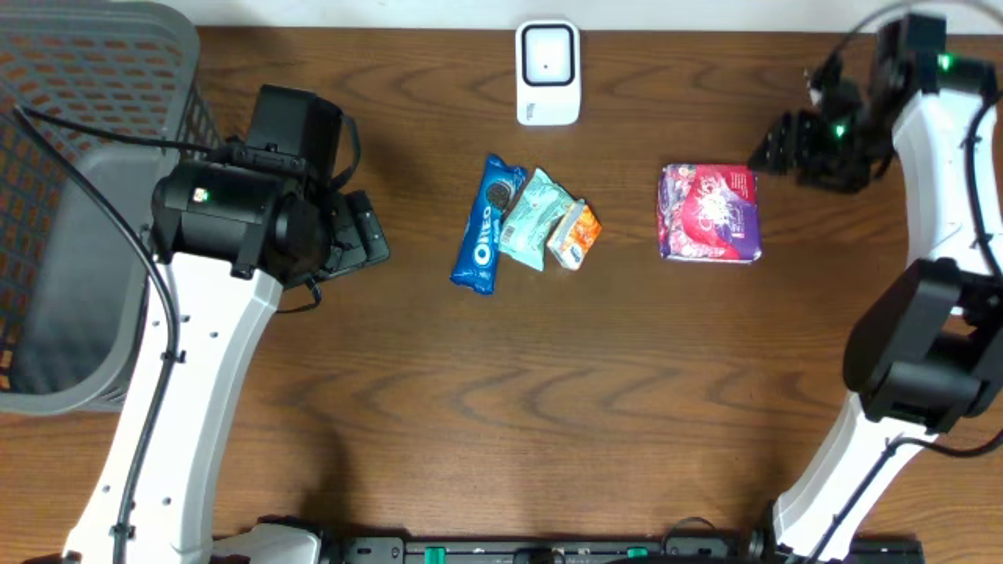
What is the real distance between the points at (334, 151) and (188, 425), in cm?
22.0
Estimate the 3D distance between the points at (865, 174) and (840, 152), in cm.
7.4
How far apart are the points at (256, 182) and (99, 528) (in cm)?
20.8
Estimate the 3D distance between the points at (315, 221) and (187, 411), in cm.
14.7
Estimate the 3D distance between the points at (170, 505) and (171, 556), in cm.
2.7
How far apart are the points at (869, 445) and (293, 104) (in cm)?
51.0
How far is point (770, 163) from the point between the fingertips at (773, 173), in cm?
9.0
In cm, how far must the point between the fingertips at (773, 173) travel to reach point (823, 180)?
9.5
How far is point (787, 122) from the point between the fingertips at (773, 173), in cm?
9.5
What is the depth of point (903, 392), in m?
0.530
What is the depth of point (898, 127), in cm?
61.7
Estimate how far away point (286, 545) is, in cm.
61.9
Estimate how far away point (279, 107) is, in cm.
48.1
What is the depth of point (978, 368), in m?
0.508
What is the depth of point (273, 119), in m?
0.481
